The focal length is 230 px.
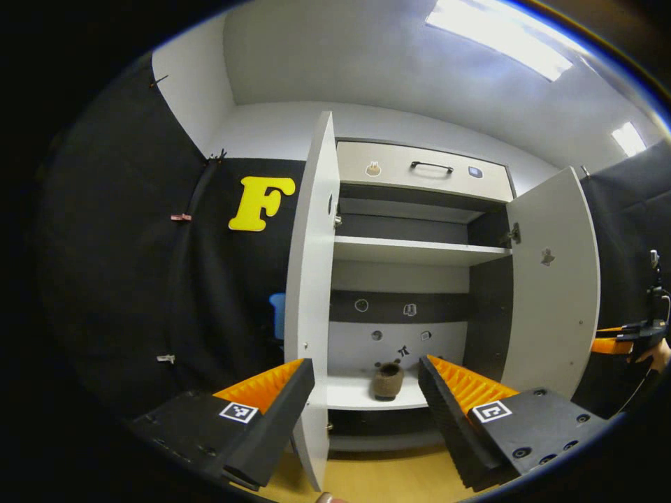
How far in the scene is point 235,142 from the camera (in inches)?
55.06

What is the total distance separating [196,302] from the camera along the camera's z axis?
829 mm

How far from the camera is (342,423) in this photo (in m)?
0.509

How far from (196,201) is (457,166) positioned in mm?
1107

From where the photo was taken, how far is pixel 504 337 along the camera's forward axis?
0.435 metres

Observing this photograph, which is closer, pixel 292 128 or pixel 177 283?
pixel 177 283

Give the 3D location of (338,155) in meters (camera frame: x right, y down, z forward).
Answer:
(0.001, -0.300, 0.565)

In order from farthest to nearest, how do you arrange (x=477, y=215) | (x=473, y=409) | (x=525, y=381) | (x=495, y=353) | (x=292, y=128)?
(x=292, y=128), (x=477, y=215), (x=495, y=353), (x=525, y=381), (x=473, y=409)

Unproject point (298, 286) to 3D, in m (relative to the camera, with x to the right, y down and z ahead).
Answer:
(-0.038, 0.039, 0.218)

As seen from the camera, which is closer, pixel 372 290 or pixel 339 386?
pixel 339 386

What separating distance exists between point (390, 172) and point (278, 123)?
56.07 inches

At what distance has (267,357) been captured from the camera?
31.81 inches

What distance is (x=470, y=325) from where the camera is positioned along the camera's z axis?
641 mm

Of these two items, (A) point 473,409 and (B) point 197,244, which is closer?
(A) point 473,409

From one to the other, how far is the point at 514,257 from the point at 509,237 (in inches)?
2.56

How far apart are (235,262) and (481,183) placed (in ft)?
3.171

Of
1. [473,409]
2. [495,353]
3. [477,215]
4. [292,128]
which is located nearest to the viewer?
[473,409]

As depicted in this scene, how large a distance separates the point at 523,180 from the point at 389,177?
1965 millimetres

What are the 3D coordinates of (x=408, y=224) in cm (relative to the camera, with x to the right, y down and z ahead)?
(26.2, -11.2, 77.3)

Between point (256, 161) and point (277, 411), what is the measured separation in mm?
1247

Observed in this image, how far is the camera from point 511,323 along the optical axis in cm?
42.2

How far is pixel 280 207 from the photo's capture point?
98.4 centimetres

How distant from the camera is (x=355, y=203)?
69.0 cm
